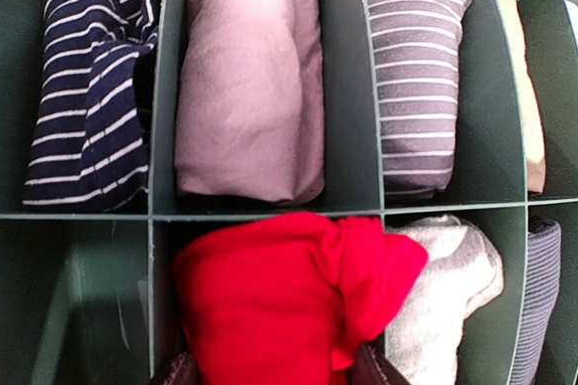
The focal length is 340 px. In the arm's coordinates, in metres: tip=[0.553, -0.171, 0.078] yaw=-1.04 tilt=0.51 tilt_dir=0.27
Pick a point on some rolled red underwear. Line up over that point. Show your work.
Rolled red underwear: at (277, 313)
Where the gripper would land: (276, 366)
Gap right in the image ≈ -0.003 m
Gap up in the image ≈ 0.024 m
Image right, in the arm's axes = (cos(yaw), sin(yaw)) = (cos(-1.04), sin(-1.04)) = (0.506, -0.862)
Image up, in the arm's axes = (-sin(yaw), cos(yaw)) = (0.862, 0.506)
Move = gap right · image right + gap up · image up = -0.003 · (0.506, -0.862) + 0.024 · (0.862, 0.506) = (0.019, 0.015) m
Target = tip + move = (0.553, -0.171) + (0.019, 0.015) = (0.572, -0.156) m
Length of the move = √(0.019² + 0.015²) = 0.024 m
Lined up to begin with (within 0.02 m)? 0.024 ≥ 0.02, so no
